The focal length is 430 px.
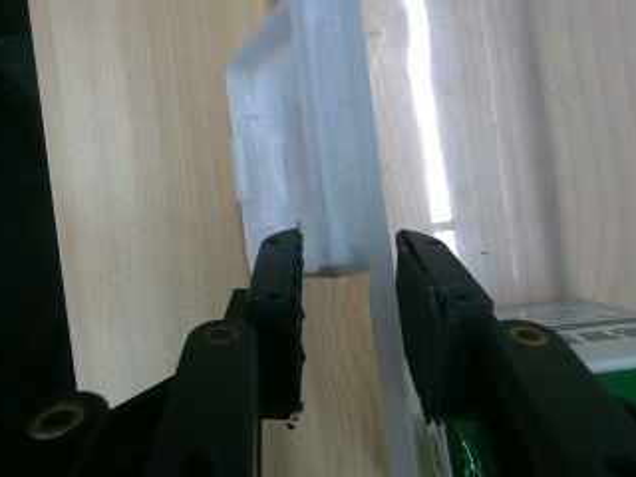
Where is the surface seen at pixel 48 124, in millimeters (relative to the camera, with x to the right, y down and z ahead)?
(-119, -50, 188)

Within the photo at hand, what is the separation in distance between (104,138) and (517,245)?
182 millimetres

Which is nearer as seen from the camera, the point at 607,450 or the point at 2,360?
the point at 607,450

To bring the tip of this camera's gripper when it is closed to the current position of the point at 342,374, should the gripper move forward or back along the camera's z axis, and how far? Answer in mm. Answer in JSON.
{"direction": "forward", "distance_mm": 68}

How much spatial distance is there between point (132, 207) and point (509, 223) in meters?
0.160

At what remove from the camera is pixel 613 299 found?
6.96 inches

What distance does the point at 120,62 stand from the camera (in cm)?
18.7

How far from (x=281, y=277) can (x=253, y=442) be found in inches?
1.46

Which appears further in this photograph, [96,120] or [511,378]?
[96,120]

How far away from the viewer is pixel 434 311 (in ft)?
0.249

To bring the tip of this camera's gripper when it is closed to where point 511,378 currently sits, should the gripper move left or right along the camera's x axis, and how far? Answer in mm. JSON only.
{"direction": "right", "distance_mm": 20}

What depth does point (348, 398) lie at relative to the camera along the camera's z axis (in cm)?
18.1

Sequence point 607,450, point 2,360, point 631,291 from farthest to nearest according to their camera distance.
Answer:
point 2,360 > point 631,291 > point 607,450

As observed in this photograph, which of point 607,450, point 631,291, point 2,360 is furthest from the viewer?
point 2,360

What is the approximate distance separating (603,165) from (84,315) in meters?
0.228

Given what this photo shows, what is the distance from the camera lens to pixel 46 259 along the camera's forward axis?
0.233m

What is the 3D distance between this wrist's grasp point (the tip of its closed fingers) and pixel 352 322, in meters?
0.075

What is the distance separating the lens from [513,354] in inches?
2.54

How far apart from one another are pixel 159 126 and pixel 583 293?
7.52 inches

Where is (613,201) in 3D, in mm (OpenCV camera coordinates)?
(121, -15, 177)

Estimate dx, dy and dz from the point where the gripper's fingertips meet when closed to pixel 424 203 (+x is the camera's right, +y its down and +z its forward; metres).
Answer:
(0.037, -0.021, 0.068)

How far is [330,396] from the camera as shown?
0.181 meters

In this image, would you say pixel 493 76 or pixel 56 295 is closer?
pixel 493 76

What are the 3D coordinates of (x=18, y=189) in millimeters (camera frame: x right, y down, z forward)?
(-165, -27, 234)

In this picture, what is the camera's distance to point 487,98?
18.0cm

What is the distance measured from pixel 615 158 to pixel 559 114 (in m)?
0.029

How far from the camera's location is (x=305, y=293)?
0.598ft
